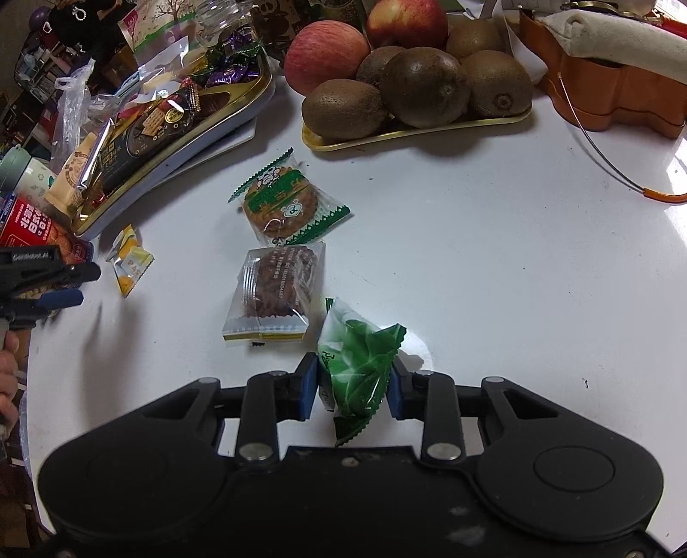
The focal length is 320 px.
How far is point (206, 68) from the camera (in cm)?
27.2
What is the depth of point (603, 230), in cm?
15.8
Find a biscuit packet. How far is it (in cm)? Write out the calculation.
Location: (287, 210)
Edges: (255, 231), (313, 185)
Size in pixels = √((313 - 255)² + (231 - 185)²) = 74 px
Actual size ≈ 5.2 cm
Distance from the camera = focal length · actual size / size in pixels = 320 · 5.2 / 74 = 22.5 cm
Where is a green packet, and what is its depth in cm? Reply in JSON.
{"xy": [356, 351], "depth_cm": 13.4}
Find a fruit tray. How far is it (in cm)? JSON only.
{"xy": [318, 144], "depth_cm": 23.9}
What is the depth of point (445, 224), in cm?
19.4
